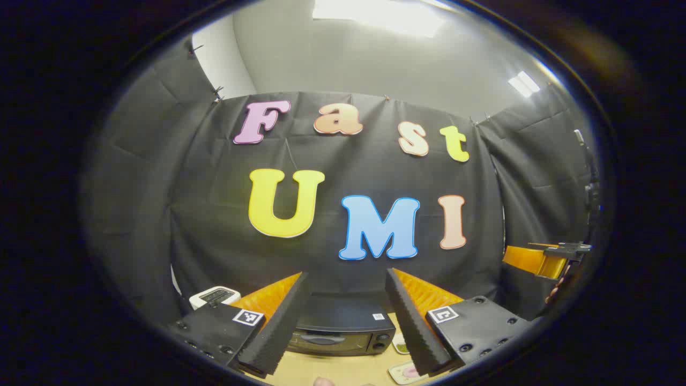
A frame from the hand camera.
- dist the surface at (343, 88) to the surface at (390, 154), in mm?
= 1998
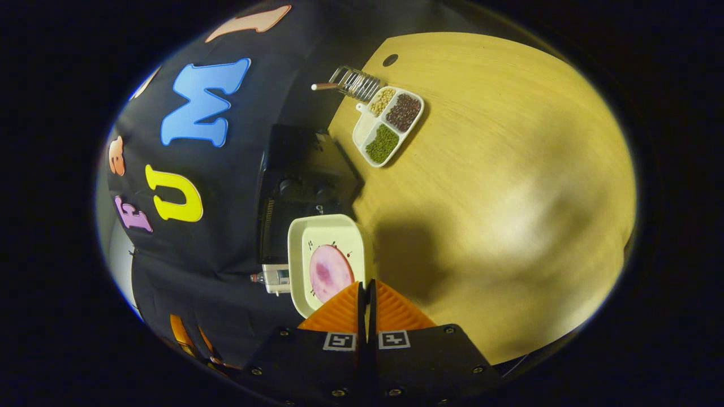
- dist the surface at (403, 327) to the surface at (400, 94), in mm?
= 349
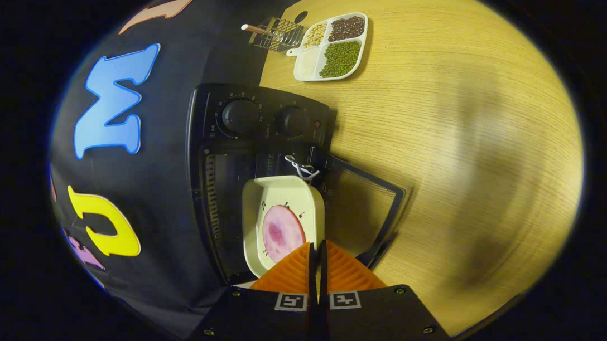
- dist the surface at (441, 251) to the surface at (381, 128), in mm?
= 186
